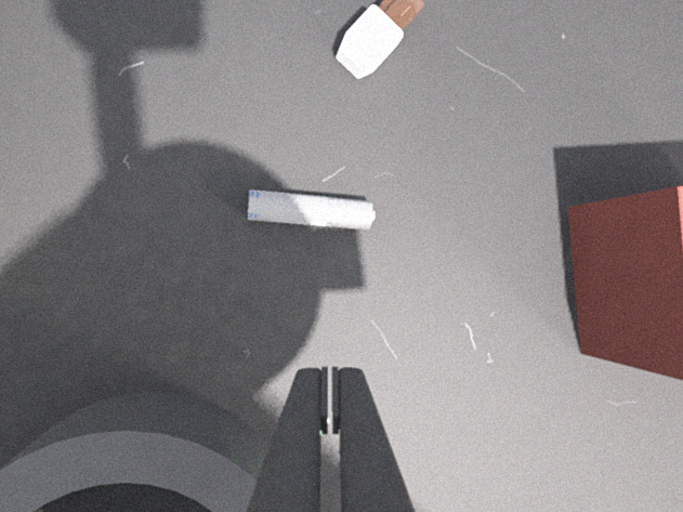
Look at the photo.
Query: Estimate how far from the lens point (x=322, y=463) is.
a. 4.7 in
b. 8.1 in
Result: b
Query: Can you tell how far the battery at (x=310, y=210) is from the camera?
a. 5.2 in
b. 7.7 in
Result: b
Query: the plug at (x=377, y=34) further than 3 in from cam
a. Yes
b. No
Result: a
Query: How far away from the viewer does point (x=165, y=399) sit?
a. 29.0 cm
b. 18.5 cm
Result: b
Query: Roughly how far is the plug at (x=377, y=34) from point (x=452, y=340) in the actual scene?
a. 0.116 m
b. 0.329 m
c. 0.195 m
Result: a
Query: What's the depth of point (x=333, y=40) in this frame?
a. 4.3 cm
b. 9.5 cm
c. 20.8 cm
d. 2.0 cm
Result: c
